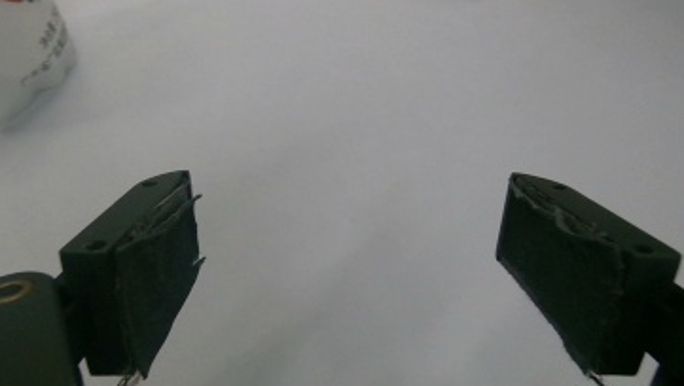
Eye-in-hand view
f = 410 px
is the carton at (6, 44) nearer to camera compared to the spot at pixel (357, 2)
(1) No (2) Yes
2
